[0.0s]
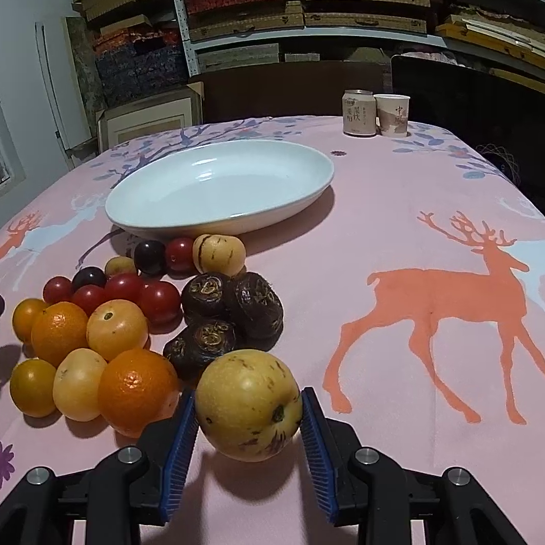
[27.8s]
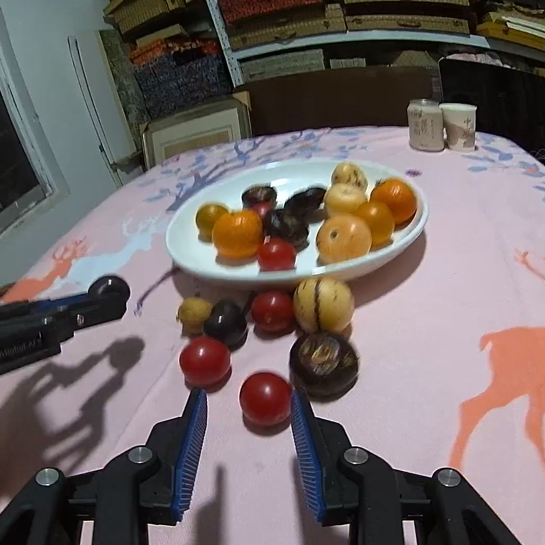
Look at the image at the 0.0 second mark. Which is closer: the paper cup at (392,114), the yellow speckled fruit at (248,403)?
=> yellow speckled fruit
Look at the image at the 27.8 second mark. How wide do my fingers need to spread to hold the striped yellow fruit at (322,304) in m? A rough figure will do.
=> 0.04
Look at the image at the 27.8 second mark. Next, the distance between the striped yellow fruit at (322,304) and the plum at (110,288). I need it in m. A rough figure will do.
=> 0.14
